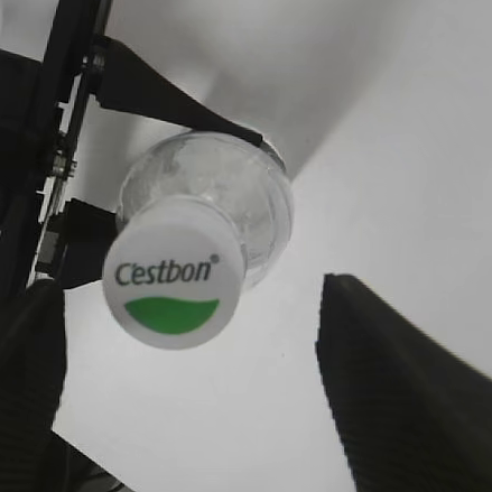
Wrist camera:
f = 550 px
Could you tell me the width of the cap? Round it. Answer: 0.03m
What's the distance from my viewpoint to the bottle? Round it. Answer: 0.13m
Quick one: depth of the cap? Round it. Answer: 0.12m
